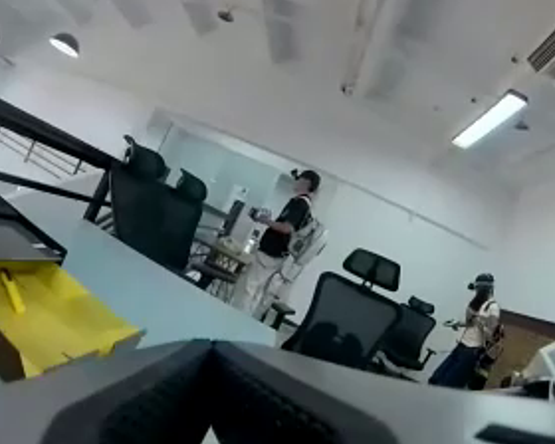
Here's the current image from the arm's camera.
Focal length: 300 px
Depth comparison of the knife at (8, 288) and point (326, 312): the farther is point (326, 312).
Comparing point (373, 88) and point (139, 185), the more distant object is point (373, 88).
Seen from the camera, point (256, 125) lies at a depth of 4.5 m.
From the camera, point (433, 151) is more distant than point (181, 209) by 2.7 m.
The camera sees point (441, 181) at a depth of 4.5 m.
